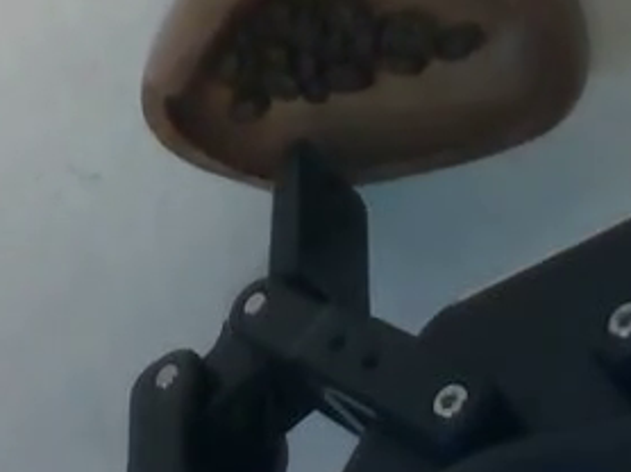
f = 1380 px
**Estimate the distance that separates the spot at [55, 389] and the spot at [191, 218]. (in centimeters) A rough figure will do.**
Around 8 cm.

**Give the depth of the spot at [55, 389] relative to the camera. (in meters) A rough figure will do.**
Close to 0.40 m.

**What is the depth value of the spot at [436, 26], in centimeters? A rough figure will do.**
Around 29 cm.

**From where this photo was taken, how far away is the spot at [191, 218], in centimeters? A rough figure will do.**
Roughly 35 cm.

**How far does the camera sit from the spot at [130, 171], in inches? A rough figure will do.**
The depth is 13 in.

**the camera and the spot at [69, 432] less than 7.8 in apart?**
no

